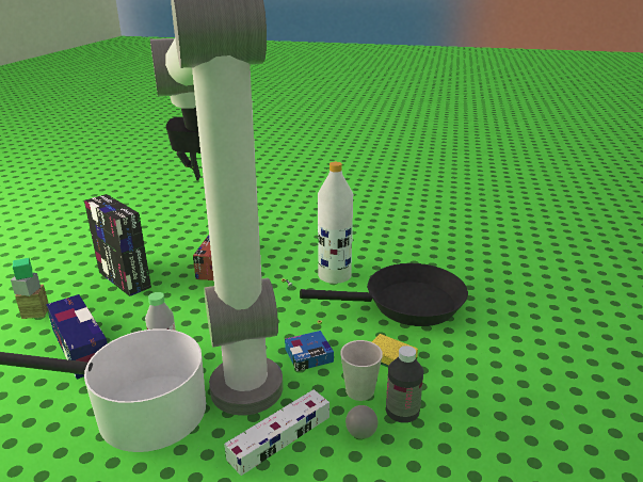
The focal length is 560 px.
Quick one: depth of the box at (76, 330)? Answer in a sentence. I'd estimate 116.2 centimeters.
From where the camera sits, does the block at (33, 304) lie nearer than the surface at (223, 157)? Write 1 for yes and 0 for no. 0
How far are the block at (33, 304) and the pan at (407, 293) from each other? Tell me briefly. About 88.9 centimeters.
